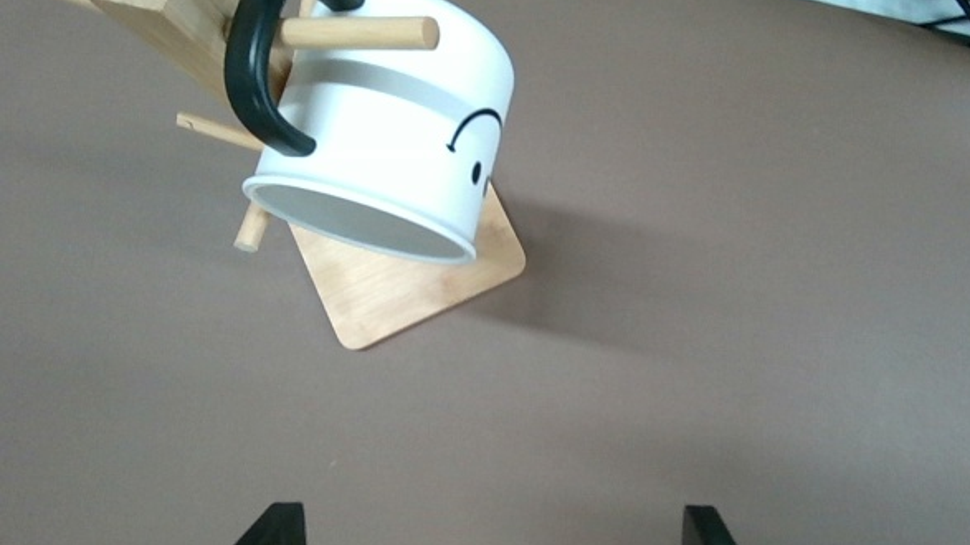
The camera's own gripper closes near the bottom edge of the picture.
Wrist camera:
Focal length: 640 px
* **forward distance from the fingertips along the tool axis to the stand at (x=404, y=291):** 34.8 cm
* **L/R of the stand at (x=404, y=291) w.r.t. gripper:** Left
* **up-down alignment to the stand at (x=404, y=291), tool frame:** Up 3.7 cm
